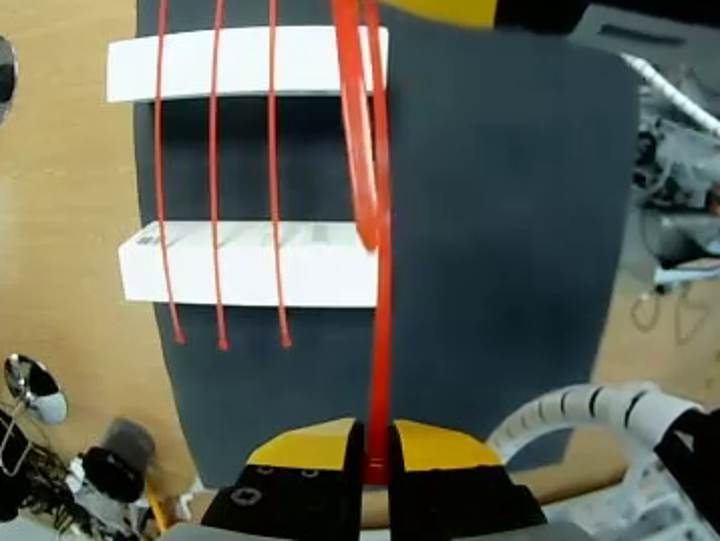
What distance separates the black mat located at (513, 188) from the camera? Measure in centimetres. 52.8
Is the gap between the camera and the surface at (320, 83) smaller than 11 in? Nope.
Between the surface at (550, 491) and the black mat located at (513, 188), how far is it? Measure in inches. 83.0
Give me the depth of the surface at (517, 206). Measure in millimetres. 537
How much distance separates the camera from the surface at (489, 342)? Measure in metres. 0.608
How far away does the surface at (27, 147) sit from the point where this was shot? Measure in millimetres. 1136
